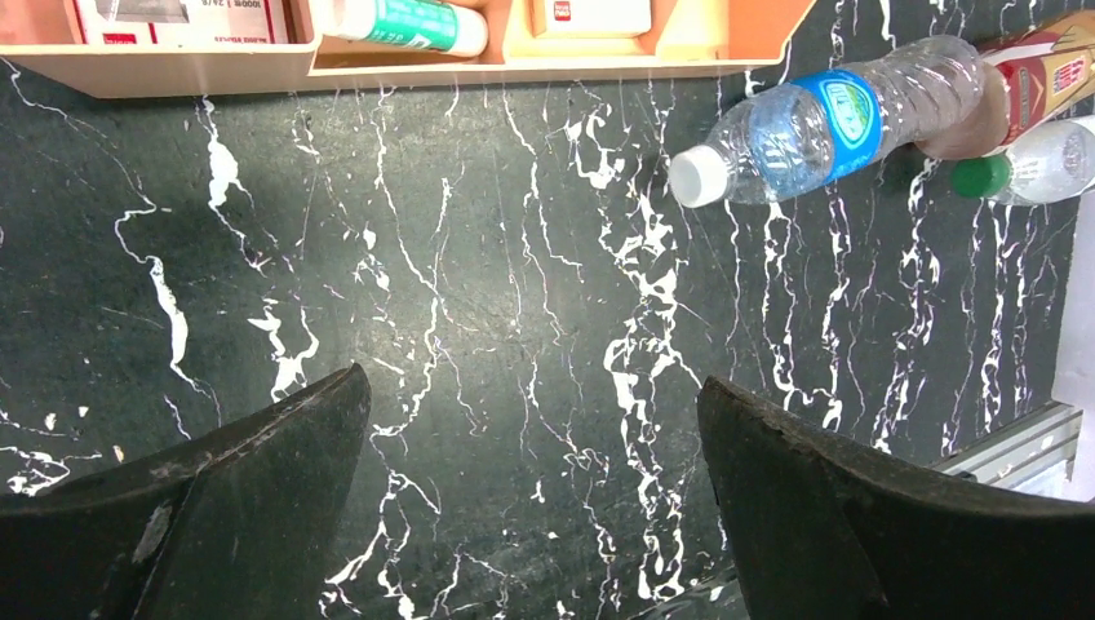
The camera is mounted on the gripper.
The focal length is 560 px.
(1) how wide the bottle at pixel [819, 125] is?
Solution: Approximately 0.057 meters
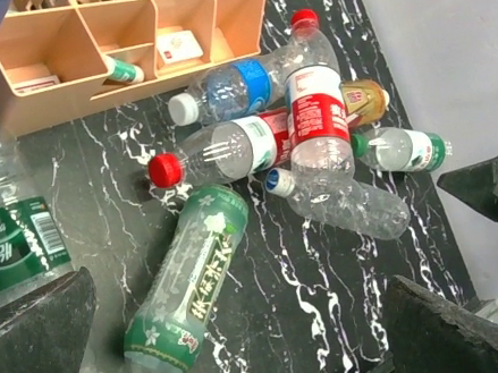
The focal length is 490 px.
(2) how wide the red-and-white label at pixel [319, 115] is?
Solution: Approximately 0.053 meters
